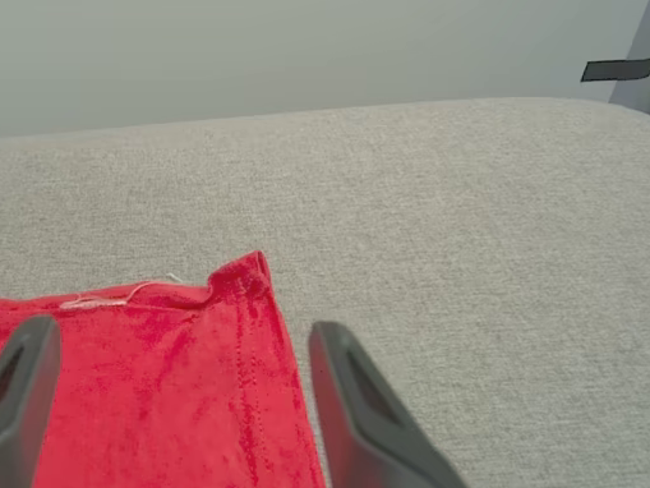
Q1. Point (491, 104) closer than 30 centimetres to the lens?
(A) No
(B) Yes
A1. A

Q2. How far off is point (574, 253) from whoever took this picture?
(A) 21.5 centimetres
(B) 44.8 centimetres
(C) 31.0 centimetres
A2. C

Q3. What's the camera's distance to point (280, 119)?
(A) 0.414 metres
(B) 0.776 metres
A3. A

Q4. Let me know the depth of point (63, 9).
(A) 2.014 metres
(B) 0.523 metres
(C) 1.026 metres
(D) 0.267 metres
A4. B

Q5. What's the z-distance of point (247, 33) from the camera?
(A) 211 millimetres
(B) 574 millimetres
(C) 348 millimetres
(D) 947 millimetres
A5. B

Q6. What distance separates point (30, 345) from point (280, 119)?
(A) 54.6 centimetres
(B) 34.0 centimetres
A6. B

